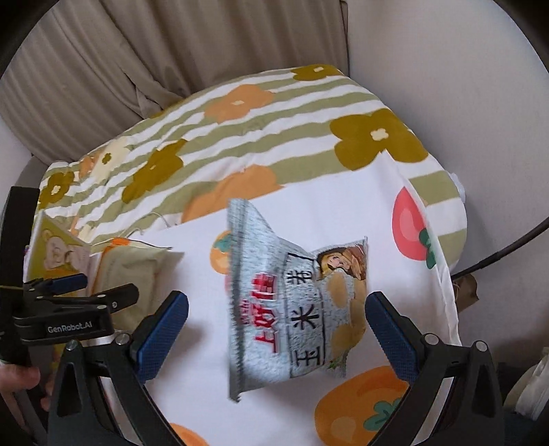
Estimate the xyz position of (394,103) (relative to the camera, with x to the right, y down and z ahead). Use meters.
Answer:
(0.485, -0.528, 0.632)

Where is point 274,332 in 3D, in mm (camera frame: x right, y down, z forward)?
(0, 48, 96)

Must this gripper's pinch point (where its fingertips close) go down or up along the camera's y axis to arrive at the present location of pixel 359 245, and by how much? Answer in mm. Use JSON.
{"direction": "up", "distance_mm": 27}

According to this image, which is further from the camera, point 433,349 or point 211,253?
point 211,253

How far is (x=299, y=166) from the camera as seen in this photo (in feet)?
1.50

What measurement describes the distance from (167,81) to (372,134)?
100.3 centimetres

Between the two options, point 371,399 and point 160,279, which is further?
point 160,279

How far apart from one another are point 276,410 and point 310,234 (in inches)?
6.13

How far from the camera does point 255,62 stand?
32.02 inches

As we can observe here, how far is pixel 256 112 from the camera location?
610 millimetres

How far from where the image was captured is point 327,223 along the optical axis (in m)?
0.19

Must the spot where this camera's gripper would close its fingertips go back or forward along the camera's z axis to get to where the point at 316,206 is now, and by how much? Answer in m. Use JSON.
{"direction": "forward", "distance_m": 0.071}

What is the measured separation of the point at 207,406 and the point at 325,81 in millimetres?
929

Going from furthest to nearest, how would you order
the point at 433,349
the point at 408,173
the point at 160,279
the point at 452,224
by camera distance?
1. the point at 408,173
2. the point at 452,224
3. the point at 160,279
4. the point at 433,349

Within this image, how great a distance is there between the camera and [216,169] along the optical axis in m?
0.50

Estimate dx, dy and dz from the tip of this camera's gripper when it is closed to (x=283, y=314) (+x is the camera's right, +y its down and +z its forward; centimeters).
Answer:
(0.3, 0.1, -3.4)

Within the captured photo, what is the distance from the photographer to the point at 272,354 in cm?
9.5

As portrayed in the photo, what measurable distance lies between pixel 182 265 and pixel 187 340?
76mm

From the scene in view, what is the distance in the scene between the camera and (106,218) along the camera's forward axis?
0.54 metres

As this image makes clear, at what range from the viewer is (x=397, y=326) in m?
0.07

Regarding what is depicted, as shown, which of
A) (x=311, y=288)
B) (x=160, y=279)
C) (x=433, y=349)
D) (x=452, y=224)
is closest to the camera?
(x=433, y=349)

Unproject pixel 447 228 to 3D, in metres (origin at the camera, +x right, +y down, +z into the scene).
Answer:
(0.341, -0.011, 0.314)

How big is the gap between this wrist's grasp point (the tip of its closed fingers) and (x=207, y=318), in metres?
0.08

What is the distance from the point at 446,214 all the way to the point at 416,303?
1.020 ft

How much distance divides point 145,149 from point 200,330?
79.9 centimetres

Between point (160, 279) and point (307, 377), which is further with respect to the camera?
point (160, 279)

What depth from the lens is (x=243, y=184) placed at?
472 mm
